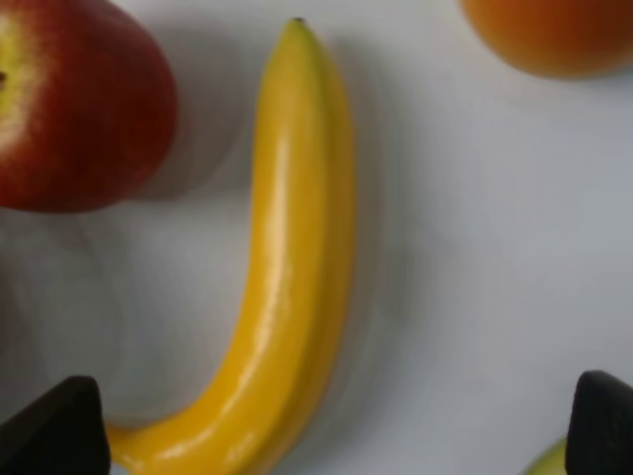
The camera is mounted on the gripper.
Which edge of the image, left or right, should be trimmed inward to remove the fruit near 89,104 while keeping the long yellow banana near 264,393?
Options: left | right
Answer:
left
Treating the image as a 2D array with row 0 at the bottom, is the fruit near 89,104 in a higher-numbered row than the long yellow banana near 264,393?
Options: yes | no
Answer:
yes
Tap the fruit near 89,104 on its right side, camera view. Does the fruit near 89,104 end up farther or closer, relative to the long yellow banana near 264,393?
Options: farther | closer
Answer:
farther
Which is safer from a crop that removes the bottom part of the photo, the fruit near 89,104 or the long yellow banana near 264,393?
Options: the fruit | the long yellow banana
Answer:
the fruit
